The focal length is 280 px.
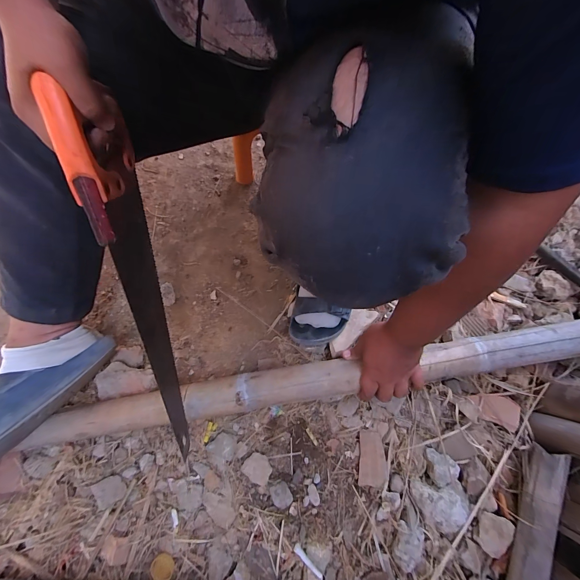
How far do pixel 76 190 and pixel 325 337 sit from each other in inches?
16.50

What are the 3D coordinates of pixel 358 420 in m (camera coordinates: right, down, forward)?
(0.130, 0.247, 0.530)

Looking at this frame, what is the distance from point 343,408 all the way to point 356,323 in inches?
6.47

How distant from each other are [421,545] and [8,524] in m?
0.72

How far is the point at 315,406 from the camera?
1.795ft

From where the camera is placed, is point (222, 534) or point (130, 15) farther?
point (222, 534)

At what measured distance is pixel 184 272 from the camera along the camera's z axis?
2.077 ft

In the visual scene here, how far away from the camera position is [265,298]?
0.61m

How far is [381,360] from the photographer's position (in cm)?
42.0

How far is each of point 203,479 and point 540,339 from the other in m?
0.65

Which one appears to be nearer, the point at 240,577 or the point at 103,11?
the point at 103,11

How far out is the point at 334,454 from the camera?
0.54m

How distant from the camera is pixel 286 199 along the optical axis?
0.19 metres

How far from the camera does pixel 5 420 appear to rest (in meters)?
0.39

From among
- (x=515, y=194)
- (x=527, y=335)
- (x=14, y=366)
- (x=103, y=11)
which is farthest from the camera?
(x=527, y=335)

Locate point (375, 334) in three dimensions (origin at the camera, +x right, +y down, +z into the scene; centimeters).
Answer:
(12.8, 6.7, 42.1)

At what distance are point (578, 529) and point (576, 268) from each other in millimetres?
443

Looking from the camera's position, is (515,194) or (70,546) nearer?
(515,194)

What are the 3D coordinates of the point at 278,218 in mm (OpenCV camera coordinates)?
(-8, -49, 192)

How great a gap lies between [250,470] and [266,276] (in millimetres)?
378

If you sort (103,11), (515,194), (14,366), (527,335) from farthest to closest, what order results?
(527,335), (14,366), (103,11), (515,194)

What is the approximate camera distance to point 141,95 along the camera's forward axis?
1.341ft

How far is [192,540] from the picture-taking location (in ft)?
1.65
